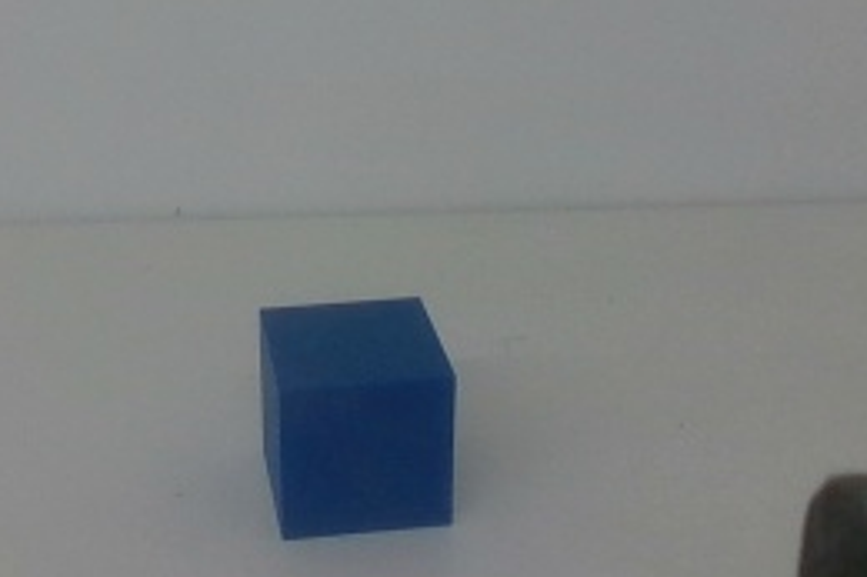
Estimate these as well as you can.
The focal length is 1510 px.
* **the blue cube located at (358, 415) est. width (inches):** 2
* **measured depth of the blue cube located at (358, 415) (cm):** 44
